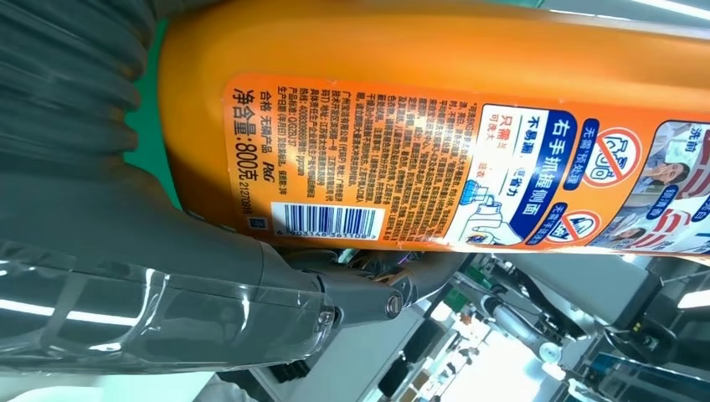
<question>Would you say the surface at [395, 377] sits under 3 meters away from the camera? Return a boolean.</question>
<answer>true</answer>
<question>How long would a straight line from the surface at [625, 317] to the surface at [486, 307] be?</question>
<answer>approximately 0.5 meters</answer>
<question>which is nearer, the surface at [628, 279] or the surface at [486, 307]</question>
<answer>the surface at [628, 279]</answer>
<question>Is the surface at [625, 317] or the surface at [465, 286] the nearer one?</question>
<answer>the surface at [625, 317]</answer>
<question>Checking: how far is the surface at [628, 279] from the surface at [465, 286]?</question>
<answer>approximately 0.6 meters</answer>
